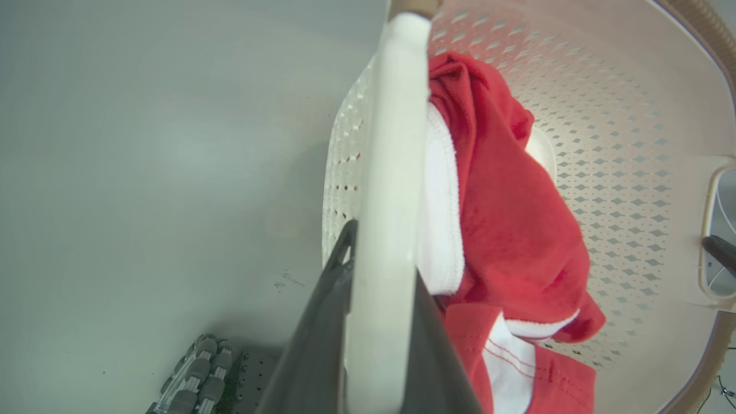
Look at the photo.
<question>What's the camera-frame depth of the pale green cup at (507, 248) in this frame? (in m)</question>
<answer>not visible</answer>
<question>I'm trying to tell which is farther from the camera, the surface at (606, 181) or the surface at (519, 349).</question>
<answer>the surface at (606, 181)</answer>
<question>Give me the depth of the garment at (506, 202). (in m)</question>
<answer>0.118 m</answer>
